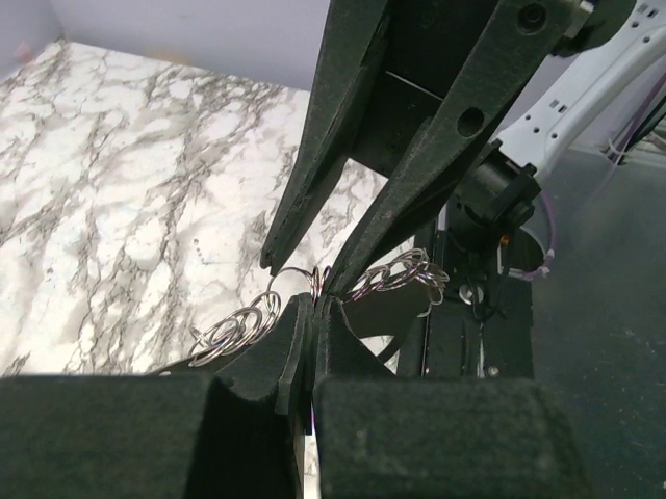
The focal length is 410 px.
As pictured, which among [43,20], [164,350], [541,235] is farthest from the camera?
[43,20]

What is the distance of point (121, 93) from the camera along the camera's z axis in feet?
2.227

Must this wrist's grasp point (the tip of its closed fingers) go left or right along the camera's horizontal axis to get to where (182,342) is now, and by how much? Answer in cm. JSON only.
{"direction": "left", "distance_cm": 15.9}

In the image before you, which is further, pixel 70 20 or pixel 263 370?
pixel 70 20

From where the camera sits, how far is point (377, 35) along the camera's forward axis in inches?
5.41

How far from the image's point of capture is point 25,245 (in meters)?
0.489

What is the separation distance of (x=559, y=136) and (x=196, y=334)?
0.433 m

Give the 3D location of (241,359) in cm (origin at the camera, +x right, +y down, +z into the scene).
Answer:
(-2.0, 2.3, 8.8)

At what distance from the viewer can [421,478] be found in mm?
29

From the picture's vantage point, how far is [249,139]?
0.640m

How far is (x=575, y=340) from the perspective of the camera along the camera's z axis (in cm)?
48.5

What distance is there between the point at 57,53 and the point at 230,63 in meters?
0.308

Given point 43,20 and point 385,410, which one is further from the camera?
point 43,20

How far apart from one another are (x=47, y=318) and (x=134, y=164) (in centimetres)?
24.8

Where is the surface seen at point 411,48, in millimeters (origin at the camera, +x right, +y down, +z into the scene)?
(28, -77, 151)

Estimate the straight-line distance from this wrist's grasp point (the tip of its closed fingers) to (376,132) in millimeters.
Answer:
85

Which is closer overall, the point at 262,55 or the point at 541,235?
the point at 541,235

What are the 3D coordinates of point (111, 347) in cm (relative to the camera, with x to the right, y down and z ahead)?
(-23.7, 9.9, 42.7)

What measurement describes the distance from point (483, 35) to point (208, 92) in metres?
0.673

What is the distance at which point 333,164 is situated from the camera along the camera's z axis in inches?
6.60

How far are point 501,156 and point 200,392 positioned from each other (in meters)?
0.464

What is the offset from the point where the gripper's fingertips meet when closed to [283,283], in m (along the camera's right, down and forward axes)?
(-0.057, 0.016, 0.345)

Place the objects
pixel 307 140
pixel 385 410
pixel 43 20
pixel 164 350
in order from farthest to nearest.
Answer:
pixel 43 20
pixel 164 350
pixel 307 140
pixel 385 410

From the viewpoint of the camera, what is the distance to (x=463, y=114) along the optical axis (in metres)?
0.134

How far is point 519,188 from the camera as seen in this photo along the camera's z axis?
1.394ft

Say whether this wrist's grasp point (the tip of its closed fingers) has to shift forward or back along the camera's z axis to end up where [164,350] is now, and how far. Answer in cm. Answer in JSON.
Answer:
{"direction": "forward", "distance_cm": 28.2}

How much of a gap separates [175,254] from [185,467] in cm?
50.9
